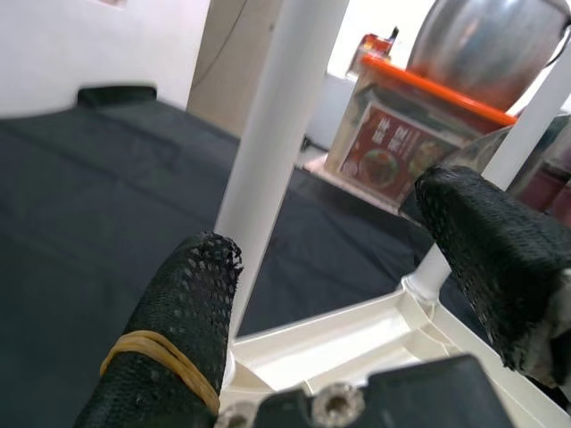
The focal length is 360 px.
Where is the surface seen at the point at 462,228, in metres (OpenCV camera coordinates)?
(0.038, 0.004, 0.077)

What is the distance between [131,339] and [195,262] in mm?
22

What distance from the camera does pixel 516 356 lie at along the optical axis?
6.7cm

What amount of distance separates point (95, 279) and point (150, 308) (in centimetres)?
31.8

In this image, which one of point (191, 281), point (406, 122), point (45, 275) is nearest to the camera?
point (191, 281)

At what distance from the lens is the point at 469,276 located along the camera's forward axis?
2.95 inches

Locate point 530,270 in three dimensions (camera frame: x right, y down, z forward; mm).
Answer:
(41, 10, 60)

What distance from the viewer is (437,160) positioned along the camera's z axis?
0.782 m

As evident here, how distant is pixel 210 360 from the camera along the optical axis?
6.9cm

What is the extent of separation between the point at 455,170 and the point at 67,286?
336 mm

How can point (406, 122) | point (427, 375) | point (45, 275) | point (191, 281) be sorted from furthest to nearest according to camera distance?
point (406, 122)
point (45, 275)
point (191, 281)
point (427, 375)

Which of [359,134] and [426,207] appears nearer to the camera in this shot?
[426,207]

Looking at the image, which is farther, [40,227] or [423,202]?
[40,227]

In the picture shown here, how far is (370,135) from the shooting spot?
82.0 centimetres

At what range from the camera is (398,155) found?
813 mm

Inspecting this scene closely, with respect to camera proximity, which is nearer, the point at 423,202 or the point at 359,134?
the point at 423,202

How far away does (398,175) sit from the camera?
831 mm

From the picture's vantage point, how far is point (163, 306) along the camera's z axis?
0.069 metres

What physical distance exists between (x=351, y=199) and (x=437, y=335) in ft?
1.622

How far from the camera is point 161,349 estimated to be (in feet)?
0.205

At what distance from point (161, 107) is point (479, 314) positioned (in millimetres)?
859

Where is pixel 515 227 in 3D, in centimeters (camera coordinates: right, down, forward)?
(4.2, 0.3, 6.7)
